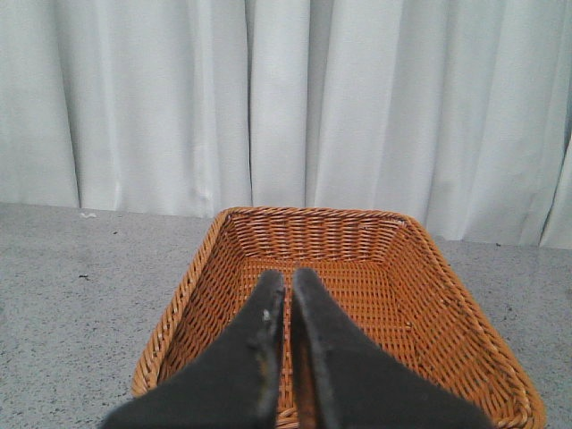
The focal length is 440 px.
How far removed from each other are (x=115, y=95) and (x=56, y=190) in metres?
0.195

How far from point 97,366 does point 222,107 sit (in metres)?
0.375

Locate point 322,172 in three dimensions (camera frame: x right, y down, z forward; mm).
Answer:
(53, -36, 653)

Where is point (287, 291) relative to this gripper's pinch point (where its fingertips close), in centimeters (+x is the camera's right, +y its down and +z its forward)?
(0.1, 6.6, 34.1)

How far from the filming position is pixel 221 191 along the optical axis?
67.4 centimetres

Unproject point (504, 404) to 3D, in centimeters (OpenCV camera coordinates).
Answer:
(13.5, 12.8, 27.5)

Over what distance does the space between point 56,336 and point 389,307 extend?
0.316 metres

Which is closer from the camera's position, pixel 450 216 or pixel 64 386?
pixel 64 386

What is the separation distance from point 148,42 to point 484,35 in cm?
45.4

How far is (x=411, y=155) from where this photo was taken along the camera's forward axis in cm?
63.5

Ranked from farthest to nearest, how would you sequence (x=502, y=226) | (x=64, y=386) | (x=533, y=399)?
(x=502, y=226)
(x=64, y=386)
(x=533, y=399)

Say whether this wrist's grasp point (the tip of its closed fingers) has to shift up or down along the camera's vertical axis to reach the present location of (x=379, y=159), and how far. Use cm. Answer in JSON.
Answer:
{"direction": "up", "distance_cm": 8.6}

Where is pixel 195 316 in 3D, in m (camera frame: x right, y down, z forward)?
(-0.074, 0.097, 0.358)

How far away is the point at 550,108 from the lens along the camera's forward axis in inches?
22.86

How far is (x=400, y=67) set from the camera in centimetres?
59.4

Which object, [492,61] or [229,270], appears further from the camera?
[492,61]

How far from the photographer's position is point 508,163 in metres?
0.600

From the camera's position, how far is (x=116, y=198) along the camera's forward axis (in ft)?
2.324

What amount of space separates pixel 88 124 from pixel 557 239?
2.371ft

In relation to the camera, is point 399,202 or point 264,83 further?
point 399,202

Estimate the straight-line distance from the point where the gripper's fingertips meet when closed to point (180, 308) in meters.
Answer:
0.237

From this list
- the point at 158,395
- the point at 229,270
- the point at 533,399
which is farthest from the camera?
the point at 229,270

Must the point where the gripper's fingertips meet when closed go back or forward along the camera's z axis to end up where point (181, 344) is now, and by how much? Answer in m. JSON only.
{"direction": "forward", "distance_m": 0.203}

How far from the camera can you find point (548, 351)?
16.37 inches

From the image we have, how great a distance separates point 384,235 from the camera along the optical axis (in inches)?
21.39

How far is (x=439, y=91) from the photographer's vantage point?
0.612 m

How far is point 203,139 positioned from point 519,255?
1.578ft
